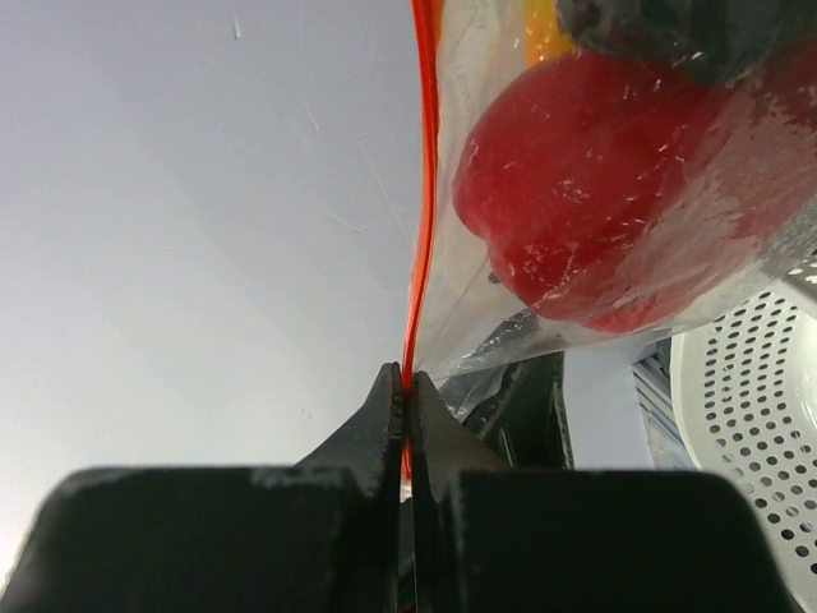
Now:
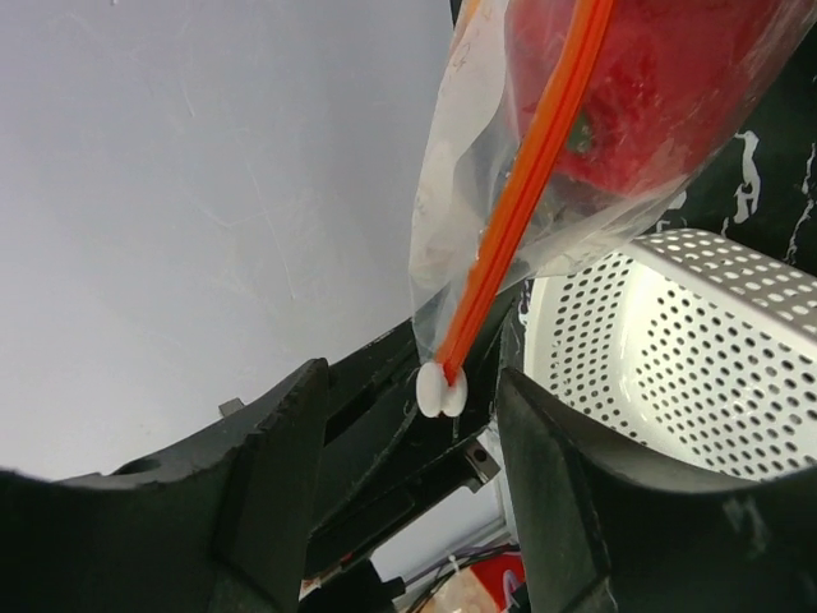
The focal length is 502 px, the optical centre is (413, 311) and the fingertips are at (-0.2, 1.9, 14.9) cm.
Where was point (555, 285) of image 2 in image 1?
[699, 332]
